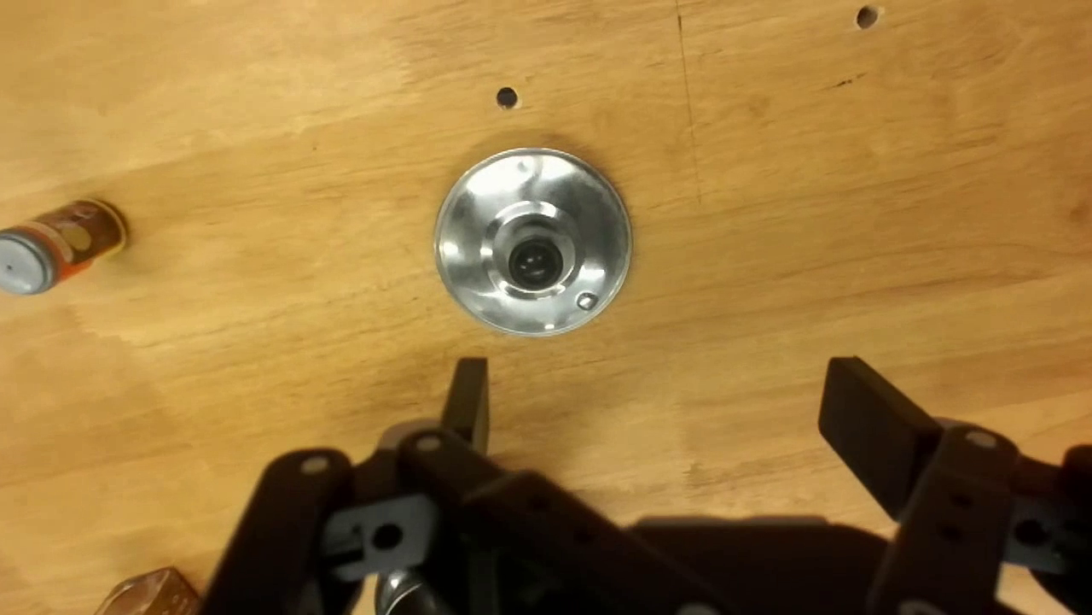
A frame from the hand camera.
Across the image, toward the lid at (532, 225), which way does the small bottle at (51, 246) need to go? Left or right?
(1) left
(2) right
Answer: 2
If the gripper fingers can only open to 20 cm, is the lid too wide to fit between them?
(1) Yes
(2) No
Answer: 2
